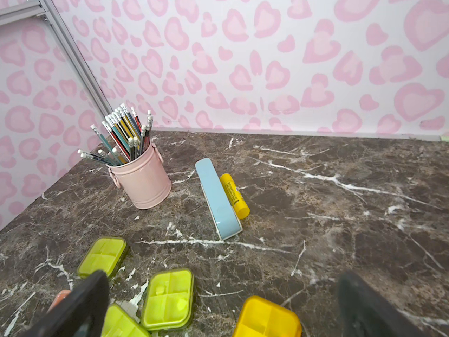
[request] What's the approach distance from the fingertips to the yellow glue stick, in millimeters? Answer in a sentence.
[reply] Measured along the approach axis, the fingertips are short of the yellow glue stick by 261 mm.
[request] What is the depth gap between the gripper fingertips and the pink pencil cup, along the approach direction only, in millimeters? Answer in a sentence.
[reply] The along-axis distance from the fingertips to the pink pencil cup works out to 324 mm.
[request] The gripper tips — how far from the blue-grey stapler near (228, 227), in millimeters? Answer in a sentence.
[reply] The Euclidean distance from the gripper fingertips to the blue-grey stapler is 286 mm.
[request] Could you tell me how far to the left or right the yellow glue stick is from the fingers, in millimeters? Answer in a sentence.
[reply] The left/right gap between the gripper fingers and the yellow glue stick measures 32 mm right.
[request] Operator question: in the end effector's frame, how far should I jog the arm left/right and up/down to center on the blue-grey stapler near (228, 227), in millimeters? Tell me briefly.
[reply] The gripper should go 11 mm right and 183 mm down.
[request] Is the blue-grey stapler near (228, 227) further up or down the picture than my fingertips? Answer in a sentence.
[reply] The blue-grey stapler near (228, 227) is further up in the picture.
